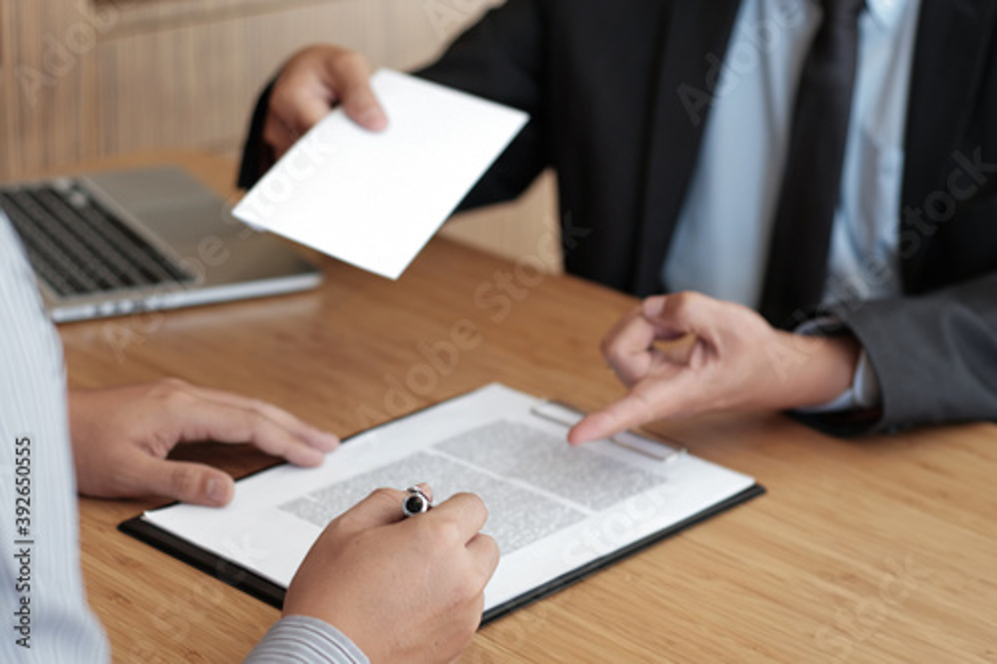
Q: How about the white envelope seen at (381, 174), does it exceed 5.4 centimeters across? True or false?
A: true
Q: depth from camera for the printed document seen at (489, 463)
A: 114.4 centimeters
Q: how long the printed document seen at (489, 463) is?
A: 34.4 centimeters
Q: Work out how far the black clipboard clip seen at (619, 439) is from the camera's viewpoint.
A: 119.1 centimeters
Q: how far between the black clipboard clip seen at (619, 439) and the printed document seen at (489, 463)
A: 9.2 centimeters
Q: Determine the length of the white envelope seen at (381, 174).
A: 17.9 centimeters
